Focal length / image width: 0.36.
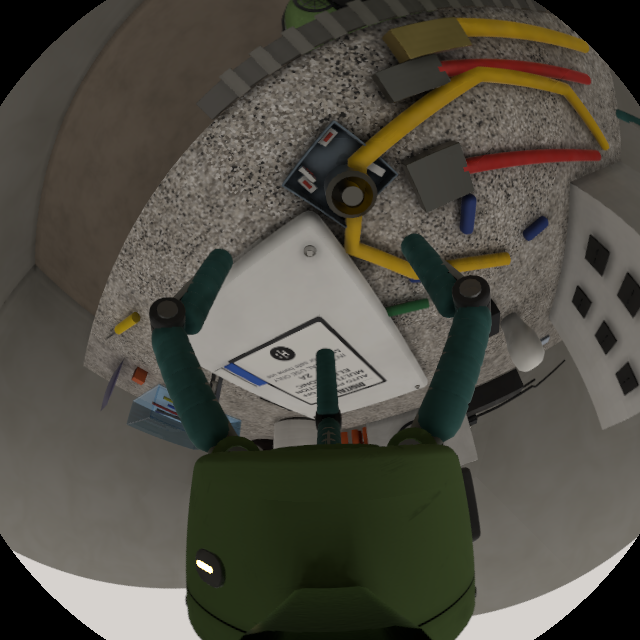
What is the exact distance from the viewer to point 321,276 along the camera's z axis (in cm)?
38.9

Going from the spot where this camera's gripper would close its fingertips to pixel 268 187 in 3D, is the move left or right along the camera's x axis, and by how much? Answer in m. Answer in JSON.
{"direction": "left", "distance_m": 0.078}

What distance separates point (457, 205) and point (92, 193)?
173.8 cm

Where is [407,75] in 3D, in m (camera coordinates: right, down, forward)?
(0.112, -0.312, 0.161)

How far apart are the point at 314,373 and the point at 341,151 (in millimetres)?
534

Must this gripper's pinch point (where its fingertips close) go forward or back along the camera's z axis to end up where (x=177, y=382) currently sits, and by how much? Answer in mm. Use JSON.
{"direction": "back", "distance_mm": 72}

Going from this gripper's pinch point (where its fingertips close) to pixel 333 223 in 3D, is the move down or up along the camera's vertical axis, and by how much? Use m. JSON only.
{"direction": "up", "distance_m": 0.145}

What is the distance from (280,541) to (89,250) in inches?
78.09

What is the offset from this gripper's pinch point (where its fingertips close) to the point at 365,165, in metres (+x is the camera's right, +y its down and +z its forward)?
(0.061, -0.193, 0.132)

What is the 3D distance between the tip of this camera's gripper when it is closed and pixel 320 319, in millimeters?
338

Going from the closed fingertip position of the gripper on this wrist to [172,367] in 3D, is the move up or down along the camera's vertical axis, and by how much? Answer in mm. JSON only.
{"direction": "down", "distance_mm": 30}

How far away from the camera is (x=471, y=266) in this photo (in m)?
0.391

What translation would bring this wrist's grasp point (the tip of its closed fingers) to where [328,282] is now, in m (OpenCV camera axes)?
(0.015, -0.050, 0.270)

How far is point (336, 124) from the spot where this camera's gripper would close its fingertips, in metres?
0.258

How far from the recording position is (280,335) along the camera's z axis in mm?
501

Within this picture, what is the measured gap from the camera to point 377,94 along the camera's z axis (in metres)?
0.202

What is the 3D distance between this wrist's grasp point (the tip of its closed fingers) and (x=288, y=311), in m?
0.325

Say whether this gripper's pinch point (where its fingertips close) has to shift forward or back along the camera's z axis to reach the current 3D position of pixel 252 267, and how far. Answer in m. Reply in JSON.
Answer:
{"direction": "forward", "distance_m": 0.239}

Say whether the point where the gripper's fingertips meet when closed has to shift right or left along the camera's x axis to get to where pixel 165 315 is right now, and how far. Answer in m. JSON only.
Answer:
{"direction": "left", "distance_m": 0.052}

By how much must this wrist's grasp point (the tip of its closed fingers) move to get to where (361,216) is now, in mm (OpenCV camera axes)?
(63, -142, 195)
